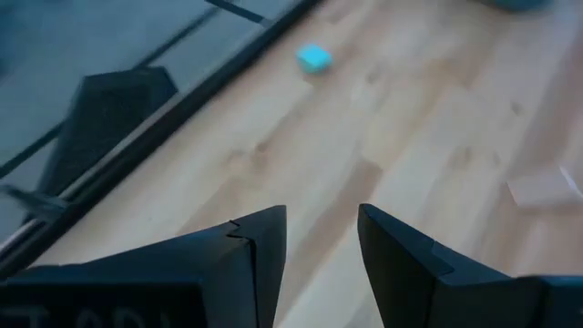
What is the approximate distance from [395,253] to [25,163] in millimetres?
1956

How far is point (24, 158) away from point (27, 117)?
0.289m

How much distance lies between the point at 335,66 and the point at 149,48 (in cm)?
182.2

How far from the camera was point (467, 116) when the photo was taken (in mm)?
319

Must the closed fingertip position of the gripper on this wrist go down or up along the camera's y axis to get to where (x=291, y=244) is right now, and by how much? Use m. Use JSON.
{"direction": "down", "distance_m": 0.051}

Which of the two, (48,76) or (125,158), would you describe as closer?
(125,158)

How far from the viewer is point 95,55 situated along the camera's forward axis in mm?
1837

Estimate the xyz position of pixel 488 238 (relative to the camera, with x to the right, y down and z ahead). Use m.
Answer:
(0.168, 0.061, 0.252)

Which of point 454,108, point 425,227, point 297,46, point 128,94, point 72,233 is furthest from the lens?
point 128,94

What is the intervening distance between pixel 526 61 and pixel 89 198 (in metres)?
0.518

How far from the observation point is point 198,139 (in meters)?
0.337

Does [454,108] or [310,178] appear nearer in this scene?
[310,178]

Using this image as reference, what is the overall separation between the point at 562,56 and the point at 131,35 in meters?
2.194

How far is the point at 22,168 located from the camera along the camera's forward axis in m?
1.452

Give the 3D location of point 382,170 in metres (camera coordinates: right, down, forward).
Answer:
(0.088, 0.004, 0.295)

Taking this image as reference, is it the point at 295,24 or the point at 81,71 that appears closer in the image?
the point at 295,24

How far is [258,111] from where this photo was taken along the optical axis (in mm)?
350

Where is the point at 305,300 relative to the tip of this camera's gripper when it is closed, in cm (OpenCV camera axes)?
(-0.1, 9.0, 13.1)

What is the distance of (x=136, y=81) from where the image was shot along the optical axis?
2.651 feet

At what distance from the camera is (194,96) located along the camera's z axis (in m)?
0.361

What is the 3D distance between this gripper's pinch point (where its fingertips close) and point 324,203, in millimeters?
175

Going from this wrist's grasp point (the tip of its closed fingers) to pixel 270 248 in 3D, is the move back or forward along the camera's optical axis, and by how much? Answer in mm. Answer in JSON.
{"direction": "back", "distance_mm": 33}

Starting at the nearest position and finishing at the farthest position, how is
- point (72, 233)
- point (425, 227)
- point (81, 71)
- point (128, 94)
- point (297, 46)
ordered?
1. point (425, 227)
2. point (72, 233)
3. point (297, 46)
4. point (128, 94)
5. point (81, 71)

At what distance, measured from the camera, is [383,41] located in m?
0.393

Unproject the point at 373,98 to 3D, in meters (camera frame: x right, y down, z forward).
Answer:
(0.092, -0.079, 0.344)

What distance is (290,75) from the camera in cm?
37.6

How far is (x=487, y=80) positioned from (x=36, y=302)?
417mm
